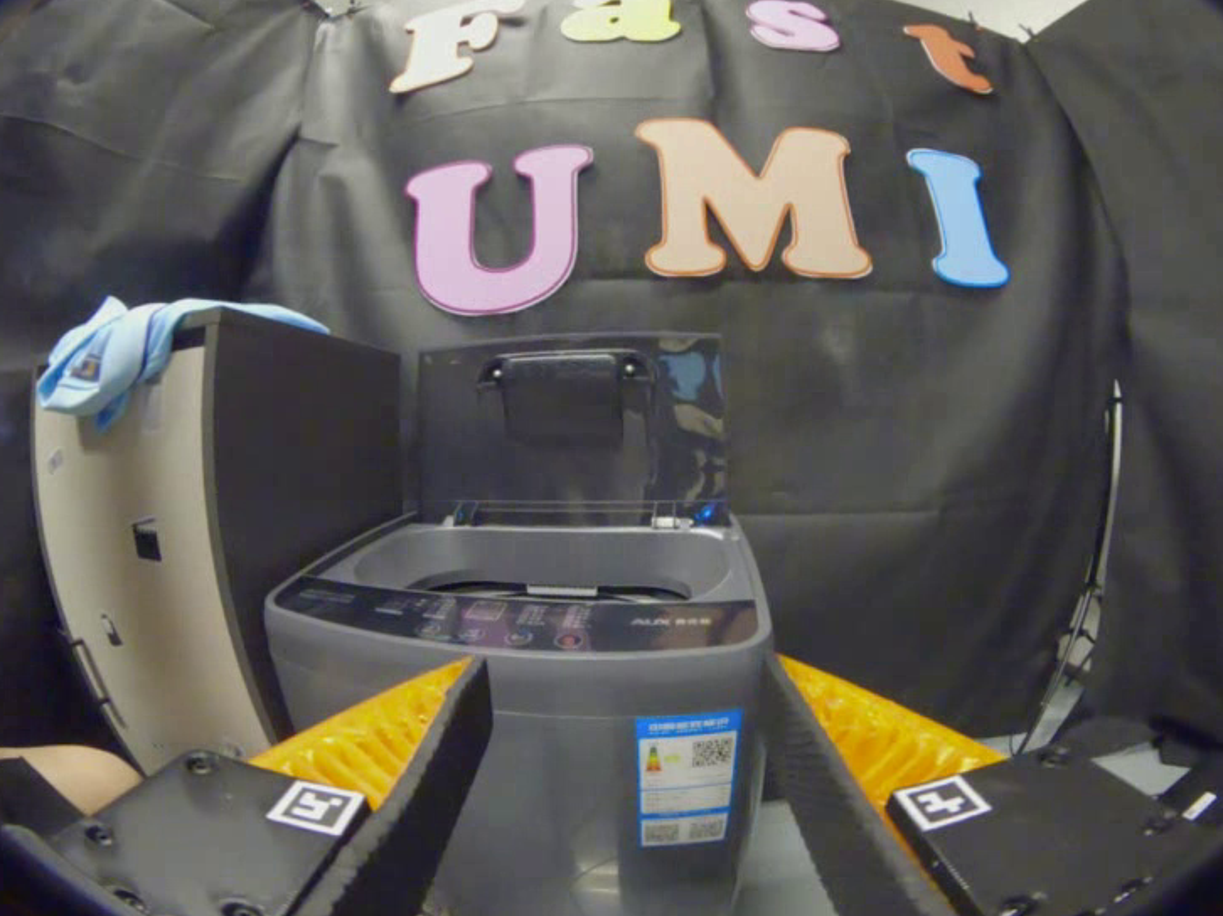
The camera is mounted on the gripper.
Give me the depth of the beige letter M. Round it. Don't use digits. sixty-eight centimetres
